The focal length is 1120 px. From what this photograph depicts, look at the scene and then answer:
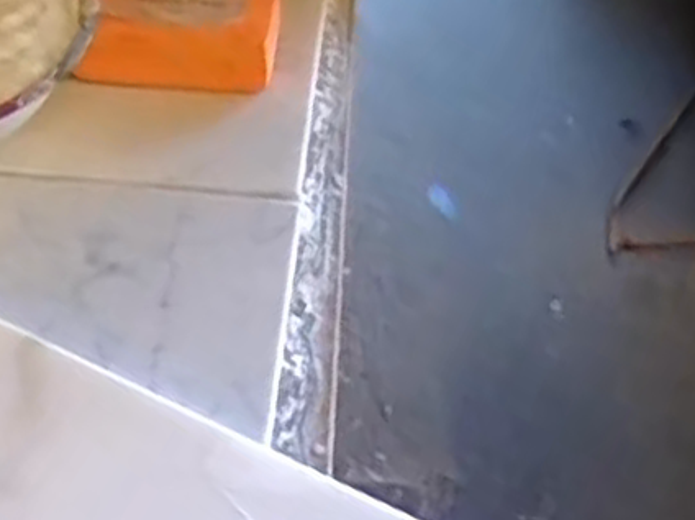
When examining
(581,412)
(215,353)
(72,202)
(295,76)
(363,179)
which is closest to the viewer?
(215,353)

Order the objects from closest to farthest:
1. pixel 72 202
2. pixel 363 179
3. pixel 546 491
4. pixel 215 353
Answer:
pixel 215 353 < pixel 72 202 < pixel 546 491 < pixel 363 179

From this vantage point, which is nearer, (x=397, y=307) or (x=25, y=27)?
(x=25, y=27)

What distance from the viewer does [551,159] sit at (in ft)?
5.258

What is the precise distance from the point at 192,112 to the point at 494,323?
3.233ft

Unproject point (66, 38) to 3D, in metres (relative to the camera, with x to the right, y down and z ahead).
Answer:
(-0.123, -0.096, 0.478)

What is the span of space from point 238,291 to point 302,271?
3.9cm

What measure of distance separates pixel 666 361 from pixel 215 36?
1.003 metres

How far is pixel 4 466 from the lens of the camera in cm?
37.5

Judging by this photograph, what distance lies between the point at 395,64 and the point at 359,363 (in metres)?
0.583

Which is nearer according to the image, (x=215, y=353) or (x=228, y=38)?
(x=215, y=353)

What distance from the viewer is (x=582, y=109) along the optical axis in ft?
5.353

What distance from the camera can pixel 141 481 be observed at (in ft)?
1.230

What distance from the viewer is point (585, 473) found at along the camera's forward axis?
4.121 ft

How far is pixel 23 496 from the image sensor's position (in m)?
0.368

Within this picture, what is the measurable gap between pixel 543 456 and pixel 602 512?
0.119 m

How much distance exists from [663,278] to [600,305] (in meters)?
0.092

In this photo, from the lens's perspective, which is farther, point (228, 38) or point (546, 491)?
point (546, 491)

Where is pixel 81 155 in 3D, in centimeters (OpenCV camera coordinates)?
(-12.0, -4.7, 49.6)

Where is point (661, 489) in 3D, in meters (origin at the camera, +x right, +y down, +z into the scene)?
(0.334, 0.244, 1.224)

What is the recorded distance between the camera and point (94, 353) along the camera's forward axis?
41.8 centimetres

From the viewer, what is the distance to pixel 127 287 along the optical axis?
444mm

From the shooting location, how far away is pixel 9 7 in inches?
19.23
